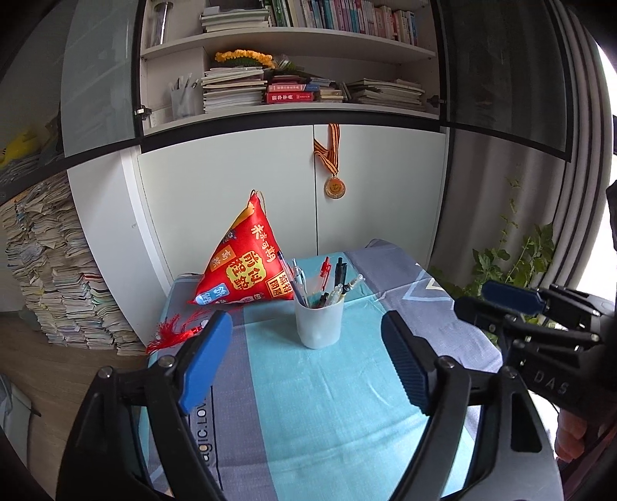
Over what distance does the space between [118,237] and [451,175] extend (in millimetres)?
1220

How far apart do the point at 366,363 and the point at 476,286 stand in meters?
0.443

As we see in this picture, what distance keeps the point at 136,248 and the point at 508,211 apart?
119.3cm

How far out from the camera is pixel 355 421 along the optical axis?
24.0 cm

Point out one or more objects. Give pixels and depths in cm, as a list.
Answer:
- translucent white cup (319, 324): 31.6 cm
- hanging medal (334, 188): 69.7 cm
- red tassel (174, 332): 36.3 cm
- red triangular pillow (247, 266): 37.7 cm

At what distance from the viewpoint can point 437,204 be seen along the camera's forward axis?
0.849 meters

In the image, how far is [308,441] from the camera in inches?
8.57

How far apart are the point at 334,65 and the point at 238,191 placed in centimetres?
68.2

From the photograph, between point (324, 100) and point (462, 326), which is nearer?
point (462, 326)

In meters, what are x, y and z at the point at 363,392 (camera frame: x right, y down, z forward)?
(0.073, 0.193, 0.276)

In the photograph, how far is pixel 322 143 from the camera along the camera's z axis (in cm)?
63.2

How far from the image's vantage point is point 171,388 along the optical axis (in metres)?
0.061

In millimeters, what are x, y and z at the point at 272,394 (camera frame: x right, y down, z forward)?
(-51, 196, 279)

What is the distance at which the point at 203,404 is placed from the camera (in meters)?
0.254

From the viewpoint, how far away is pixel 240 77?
1.686 ft

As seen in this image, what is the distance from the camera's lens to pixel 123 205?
498 mm

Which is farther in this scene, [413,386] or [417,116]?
[417,116]

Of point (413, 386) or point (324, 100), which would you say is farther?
point (324, 100)
